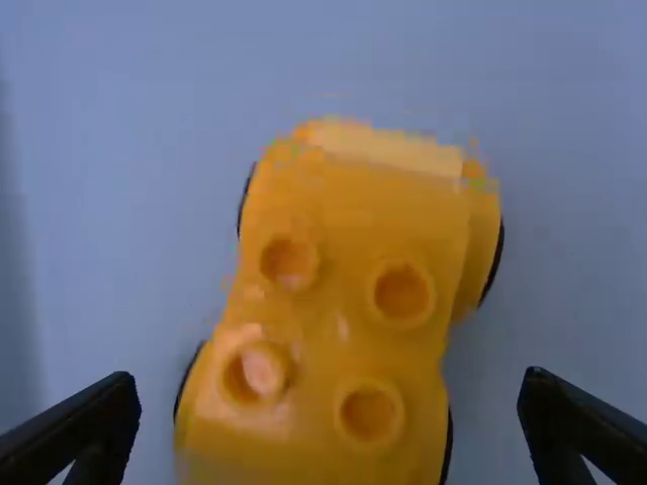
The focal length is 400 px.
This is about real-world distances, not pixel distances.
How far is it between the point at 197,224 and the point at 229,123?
0.122 feet

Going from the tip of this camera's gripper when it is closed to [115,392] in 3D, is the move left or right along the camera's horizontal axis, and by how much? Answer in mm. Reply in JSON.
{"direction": "left", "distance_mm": 46}

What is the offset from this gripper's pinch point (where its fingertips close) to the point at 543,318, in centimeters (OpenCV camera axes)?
(6.6, -1.3, 2.4)

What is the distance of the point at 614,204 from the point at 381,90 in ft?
0.273

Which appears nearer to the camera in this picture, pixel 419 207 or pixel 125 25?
pixel 419 207

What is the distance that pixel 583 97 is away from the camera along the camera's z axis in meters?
0.130

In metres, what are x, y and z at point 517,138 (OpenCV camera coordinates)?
(0.063, -0.036, 0.129)

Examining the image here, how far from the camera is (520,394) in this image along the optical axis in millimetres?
95

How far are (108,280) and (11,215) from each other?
0.041m

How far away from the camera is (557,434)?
0.263ft

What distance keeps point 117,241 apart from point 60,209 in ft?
0.083

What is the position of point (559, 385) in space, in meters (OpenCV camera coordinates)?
(0.048, 0.028, 0.080)

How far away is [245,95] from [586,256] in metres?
0.124

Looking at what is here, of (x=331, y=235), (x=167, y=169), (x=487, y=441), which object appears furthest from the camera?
(x=167, y=169)

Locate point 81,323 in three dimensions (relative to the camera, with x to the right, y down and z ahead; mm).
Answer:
(-80, 25, 129)

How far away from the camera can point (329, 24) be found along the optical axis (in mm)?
142

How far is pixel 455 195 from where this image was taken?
0.078 m

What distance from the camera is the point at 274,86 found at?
14.0 centimetres

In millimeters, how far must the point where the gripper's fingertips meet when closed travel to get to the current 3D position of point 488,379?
53

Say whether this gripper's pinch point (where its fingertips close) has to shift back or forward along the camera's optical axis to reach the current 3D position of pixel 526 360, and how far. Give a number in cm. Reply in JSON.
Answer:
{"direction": "forward", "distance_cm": 2.3}

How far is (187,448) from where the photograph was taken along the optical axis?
0.074 metres

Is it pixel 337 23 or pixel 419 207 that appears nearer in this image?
pixel 419 207

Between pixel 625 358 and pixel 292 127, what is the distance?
0.126 metres

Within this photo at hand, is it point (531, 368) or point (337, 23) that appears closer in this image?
point (531, 368)

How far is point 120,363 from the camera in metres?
0.126

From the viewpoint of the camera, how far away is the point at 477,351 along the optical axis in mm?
119

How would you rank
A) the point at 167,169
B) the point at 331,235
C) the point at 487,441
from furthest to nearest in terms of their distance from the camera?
the point at 167,169 → the point at 487,441 → the point at 331,235
